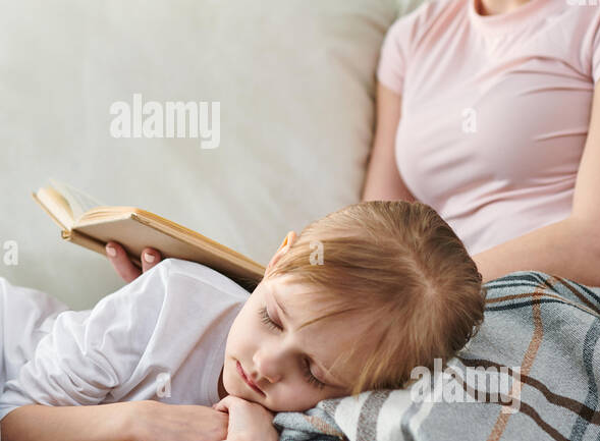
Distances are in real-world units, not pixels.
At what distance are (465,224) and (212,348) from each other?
17.0 inches

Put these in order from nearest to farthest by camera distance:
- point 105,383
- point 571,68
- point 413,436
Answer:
point 413,436, point 105,383, point 571,68

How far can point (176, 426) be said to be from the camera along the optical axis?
3.67 feet

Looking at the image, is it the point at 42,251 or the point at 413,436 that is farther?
the point at 42,251

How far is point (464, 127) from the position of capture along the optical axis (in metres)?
1.49

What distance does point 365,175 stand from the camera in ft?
5.31

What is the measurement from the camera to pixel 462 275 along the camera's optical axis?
112 centimetres

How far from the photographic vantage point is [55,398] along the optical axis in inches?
47.7

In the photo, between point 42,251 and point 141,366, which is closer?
point 141,366

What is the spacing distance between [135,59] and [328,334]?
682 millimetres

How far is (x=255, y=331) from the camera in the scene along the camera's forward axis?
111 cm

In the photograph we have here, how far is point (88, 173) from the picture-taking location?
5.03 feet

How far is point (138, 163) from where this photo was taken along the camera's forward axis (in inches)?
60.9

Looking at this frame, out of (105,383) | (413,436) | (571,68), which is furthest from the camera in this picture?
(571,68)

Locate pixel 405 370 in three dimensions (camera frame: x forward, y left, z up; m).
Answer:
(1.10, -0.10, -0.15)

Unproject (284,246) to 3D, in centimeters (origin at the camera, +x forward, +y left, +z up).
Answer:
(121, 2, -3)

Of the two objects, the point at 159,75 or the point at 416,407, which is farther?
the point at 159,75

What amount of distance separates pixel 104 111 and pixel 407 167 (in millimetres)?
442

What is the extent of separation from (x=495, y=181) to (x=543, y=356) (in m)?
0.39

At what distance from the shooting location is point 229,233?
1.53m

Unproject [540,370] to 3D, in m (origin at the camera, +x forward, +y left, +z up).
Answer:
(1.13, -0.24, -0.15)

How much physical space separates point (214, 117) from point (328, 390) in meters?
0.58

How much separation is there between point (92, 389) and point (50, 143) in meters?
0.46
